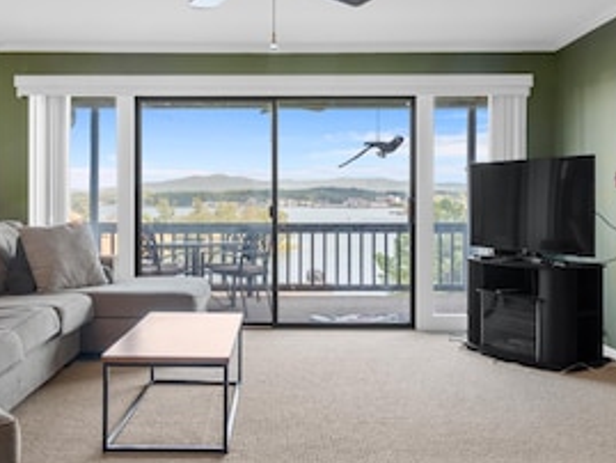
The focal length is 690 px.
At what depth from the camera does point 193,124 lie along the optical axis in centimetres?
597

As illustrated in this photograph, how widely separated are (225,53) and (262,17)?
3.32 ft

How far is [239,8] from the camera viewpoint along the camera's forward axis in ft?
14.5

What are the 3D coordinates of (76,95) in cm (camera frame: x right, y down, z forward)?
(-190, -112, 554)

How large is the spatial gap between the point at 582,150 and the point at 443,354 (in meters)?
1.92

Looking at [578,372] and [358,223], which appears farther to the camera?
[358,223]

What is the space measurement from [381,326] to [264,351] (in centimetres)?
134

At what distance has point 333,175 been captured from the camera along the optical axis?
5960 millimetres

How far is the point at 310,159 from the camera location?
19.3 ft

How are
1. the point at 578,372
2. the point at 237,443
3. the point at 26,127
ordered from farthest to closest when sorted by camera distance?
the point at 26,127 > the point at 578,372 > the point at 237,443

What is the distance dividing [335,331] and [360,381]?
1528 mm

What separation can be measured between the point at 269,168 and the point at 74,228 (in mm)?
1689

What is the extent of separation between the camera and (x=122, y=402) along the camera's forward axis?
359cm

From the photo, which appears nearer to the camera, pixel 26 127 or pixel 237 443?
pixel 237 443

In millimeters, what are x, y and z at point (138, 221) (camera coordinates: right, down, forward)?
(-1421, -92, 5702)

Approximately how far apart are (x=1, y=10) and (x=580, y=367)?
4508 millimetres

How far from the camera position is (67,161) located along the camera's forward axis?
18.5 ft

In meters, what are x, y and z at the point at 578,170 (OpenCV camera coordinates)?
(1.73, -0.40, 4.50)

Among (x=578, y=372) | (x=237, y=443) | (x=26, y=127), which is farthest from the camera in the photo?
(x=26, y=127)

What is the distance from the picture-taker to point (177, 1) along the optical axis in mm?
4340

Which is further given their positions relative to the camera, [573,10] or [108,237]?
[108,237]

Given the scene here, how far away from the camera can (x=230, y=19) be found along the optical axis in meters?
4.74

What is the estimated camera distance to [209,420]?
3.34 meters
